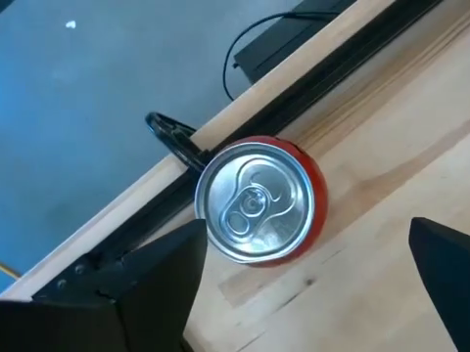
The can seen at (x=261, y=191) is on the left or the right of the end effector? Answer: left
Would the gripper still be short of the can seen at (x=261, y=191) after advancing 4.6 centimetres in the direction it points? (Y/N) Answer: N
